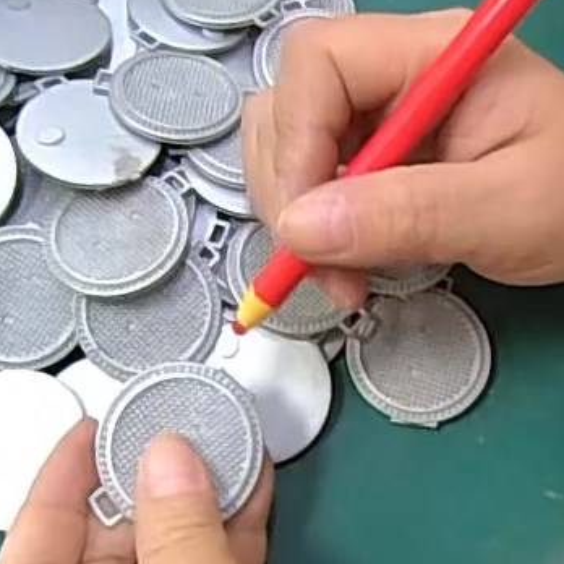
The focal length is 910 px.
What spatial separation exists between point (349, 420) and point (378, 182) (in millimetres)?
91

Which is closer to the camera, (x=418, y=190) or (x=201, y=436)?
(x=418, y=190)

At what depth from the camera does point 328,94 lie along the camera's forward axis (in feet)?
0.657

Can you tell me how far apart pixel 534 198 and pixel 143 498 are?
11.4 centimetres

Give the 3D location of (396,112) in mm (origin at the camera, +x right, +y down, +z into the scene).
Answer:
(26, -38, 202)

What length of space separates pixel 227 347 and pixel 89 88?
0.295 feet

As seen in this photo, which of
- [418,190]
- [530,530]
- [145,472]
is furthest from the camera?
[530,530]

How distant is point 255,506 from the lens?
0.238m

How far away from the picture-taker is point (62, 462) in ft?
0.757

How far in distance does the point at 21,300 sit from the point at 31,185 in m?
0.034

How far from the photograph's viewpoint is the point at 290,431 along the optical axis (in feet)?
0.861

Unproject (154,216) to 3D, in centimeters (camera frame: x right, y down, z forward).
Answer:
(-3.6, -1.9, 26.2)

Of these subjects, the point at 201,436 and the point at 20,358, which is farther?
the point at 20,358

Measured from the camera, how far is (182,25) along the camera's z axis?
0.292 metres

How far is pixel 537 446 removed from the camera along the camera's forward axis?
0.265m

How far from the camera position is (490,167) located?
201mm

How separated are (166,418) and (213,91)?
0.339 feet

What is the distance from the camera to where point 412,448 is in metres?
0.263

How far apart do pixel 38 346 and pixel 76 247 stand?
3.1cm

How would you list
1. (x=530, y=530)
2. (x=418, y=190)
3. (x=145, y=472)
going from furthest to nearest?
1. (x=530, y=530)
2. (x=145, y=472)
3. (x=418, y=190)

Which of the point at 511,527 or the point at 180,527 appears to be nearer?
the point at 180,527

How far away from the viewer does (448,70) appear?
19.7cm

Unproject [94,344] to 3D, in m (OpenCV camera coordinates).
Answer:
(-0.052, 0.017, 0.262)
